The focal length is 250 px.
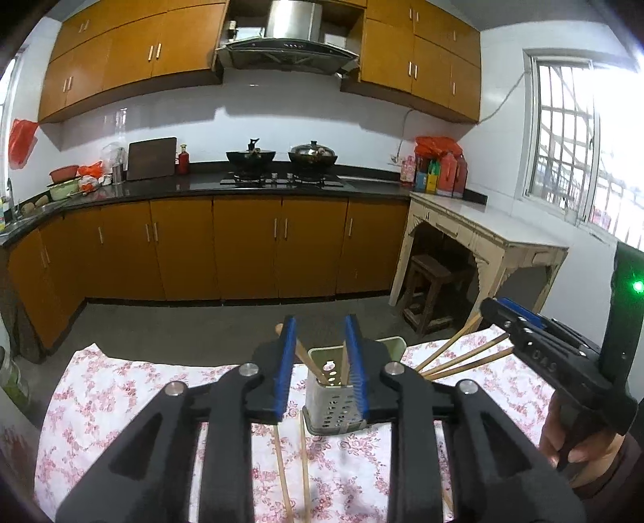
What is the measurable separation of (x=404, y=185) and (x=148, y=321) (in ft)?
6.921

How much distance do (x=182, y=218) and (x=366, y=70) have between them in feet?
4.747

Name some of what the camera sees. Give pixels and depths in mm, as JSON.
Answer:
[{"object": "white side table", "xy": [495, 233], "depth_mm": 800}]

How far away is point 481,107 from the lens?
144.8cm

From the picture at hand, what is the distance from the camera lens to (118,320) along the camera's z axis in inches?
46.63

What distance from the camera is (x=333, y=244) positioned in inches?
59.21

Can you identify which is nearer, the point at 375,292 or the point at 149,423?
the point at 149,423

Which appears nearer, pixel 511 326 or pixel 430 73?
pixel 511 326

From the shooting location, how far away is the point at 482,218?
103.5cm

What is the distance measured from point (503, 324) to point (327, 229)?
131.8 cm

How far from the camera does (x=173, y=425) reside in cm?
5.2

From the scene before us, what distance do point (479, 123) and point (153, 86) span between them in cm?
252.8

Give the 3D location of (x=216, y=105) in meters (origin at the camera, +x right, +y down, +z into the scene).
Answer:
(-0.759, -1.140, 1.406)

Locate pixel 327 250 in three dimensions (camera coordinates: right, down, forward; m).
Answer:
(0.040, -0.073, 1.516)

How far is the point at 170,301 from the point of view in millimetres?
1449

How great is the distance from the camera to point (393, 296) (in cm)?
169.3

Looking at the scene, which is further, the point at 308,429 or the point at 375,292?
the point at 375,292

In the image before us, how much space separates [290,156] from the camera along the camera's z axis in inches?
58.06
